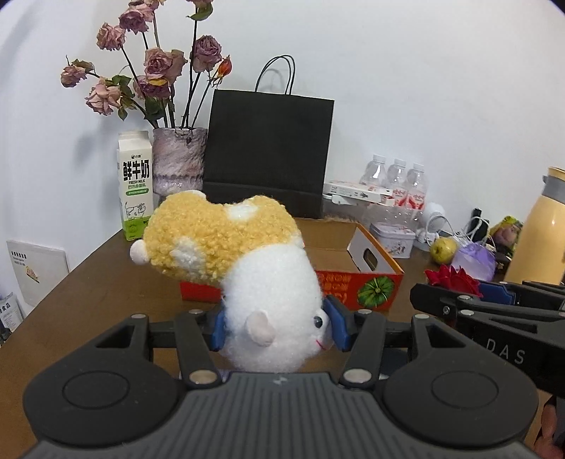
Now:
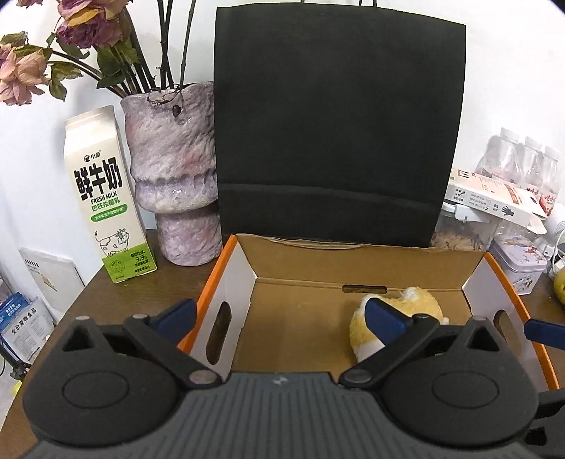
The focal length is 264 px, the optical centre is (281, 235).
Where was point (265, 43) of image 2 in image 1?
[235, 112]
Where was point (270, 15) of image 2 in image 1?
[239, 97]
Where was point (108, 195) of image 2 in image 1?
[139, 180]
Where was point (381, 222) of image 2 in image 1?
[288, 204]
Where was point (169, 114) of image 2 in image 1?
[184, 141]
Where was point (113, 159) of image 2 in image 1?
[147, 160]
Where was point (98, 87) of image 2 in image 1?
[144, 118]
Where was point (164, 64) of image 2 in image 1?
[186, 114]
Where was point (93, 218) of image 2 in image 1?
[127, 193]
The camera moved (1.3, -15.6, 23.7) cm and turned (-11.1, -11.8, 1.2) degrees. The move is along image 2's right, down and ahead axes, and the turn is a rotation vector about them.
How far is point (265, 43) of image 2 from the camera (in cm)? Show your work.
In image 1: (235, 112)
Lens distortion: too large to triangulate
Depth by eye: about 20.1 cm
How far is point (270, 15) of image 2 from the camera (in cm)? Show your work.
In image 1: (239, 97)
Lens distortion: too large to triangulate
Depth by eye: about 18.5 cm
